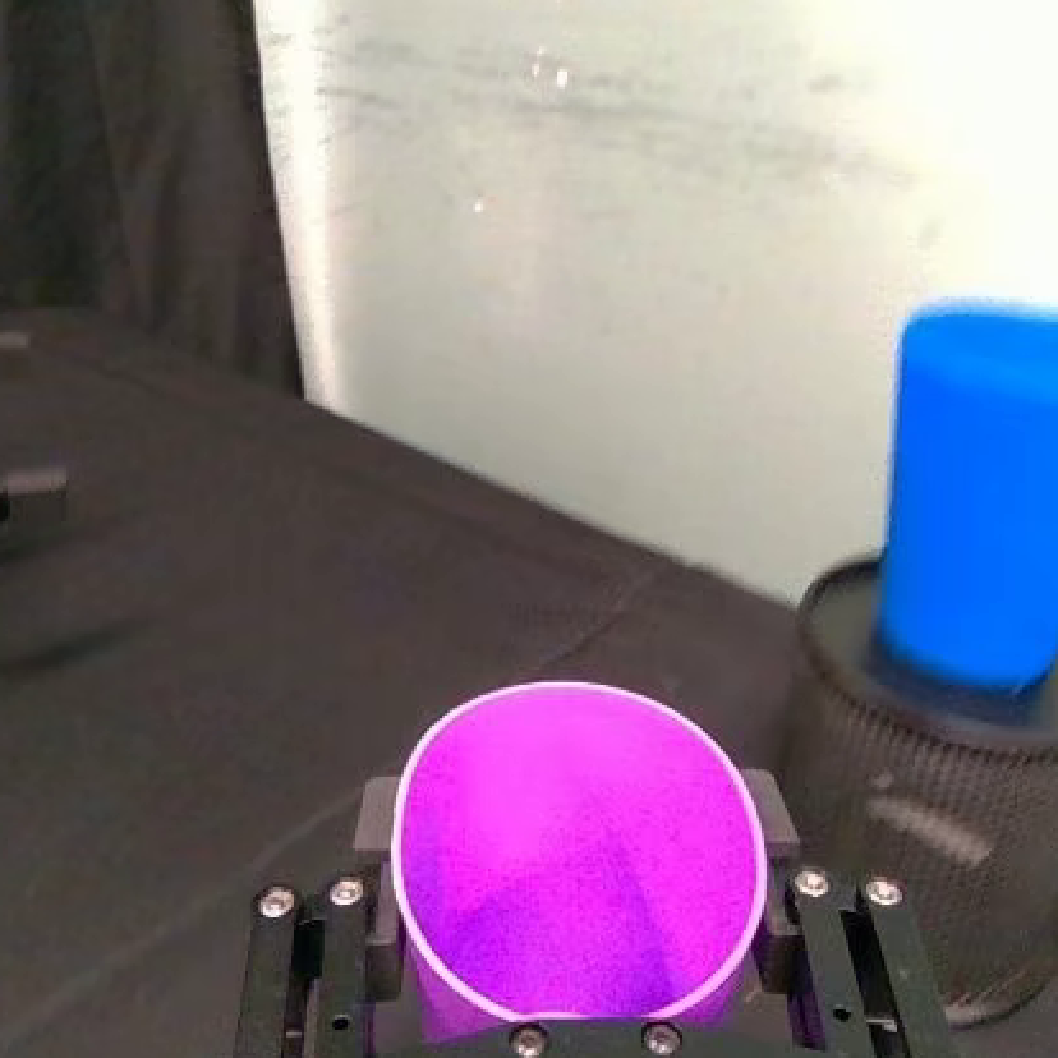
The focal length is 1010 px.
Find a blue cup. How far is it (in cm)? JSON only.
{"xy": [1036, 415], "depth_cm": 21.0}
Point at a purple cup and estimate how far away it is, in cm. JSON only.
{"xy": [576, 844], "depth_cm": 16.9}
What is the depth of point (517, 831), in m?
0.169
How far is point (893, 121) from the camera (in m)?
0.634
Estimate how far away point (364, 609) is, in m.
0.441
